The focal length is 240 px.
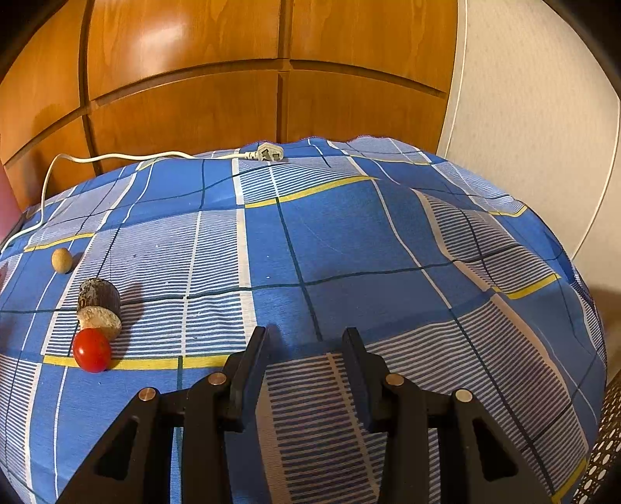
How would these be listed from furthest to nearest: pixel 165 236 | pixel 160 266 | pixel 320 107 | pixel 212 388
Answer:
pixel 320 107 > pixel 165 236 > pixel 160 266 > pixel 212 388

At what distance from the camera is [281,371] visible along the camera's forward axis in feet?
0.365

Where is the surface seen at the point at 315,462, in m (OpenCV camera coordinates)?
(0.004, 0.082, 0.078)

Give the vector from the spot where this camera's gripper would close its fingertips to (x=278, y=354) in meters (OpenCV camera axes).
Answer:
(-0.015, 0.007, -0.011)

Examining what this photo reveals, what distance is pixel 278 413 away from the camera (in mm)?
95

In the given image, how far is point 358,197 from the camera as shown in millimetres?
216

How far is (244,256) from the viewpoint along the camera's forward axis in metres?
0.172

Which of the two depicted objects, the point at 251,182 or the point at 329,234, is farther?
the point at 251,182

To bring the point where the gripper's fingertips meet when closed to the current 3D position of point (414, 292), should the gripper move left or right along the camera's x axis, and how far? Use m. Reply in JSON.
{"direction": "right", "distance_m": 0.076}

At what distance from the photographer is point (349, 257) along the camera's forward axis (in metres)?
0.178

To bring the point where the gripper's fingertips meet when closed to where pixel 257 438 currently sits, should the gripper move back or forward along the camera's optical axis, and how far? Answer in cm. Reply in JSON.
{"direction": "back", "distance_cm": 4.5}

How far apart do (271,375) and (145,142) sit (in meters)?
0.456

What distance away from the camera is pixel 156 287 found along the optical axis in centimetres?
14.4

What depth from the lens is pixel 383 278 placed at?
0.539 ft

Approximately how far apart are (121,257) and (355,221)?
0.214 metres

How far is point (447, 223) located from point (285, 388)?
0.200 m

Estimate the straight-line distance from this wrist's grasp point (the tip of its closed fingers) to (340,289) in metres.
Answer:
0.041

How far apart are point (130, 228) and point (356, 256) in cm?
22.0

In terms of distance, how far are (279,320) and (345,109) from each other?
435mm

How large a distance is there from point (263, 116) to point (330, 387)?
17.00 inches

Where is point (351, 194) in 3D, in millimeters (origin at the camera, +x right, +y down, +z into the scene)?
(44, -73, 217)

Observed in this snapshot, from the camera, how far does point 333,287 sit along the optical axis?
0.156 metres

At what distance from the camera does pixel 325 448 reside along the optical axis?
8.3 centimetres

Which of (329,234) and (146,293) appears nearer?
(146,293)

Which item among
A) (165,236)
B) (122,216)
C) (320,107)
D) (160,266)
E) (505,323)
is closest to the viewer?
(505,323)

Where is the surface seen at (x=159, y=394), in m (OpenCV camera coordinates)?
(-0.051, 0.043, 0.064)

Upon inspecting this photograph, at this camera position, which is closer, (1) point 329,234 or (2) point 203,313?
(2) point 203,313
